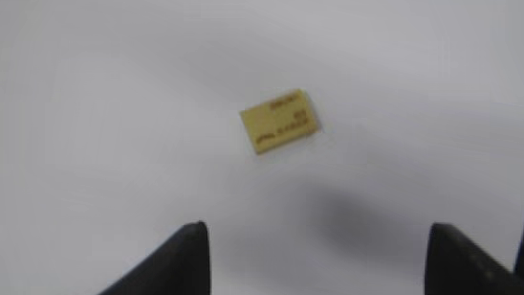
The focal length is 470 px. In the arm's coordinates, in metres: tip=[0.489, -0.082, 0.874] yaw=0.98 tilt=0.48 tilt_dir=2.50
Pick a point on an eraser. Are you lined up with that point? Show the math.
Eraser: pixel (279, 122)
Spot straight below the gripper: (307, 231)
Error right in the picture ≈ -0.014 m
Error up in the picture ≈ 0.051 m
Picture right, in the arm's axes = (cos(yaw), sin(yaw)) = (cos(0.98), sin(0.98)) = (0.557, 0.830)
Picture up, in the arm's axes = (-sin(yaw), cos(yaw)) = (-0.830, 0.557)
Move = error right × picture right + error up × picture up = -0.014 × (0.557, 0.830) + 0.051 × (-0.830, 0.557) = (-0.050, 0.017) m
Target = tip + move = (0.489, -0.082) + (-0.050, 0.017) = (0.439, -0.065) m
Length of the move = √((-0.050)² + 0.017²) = 0.053 m
Lined up (within 0.02 m)? 0.053 ≥ 0.02, so no
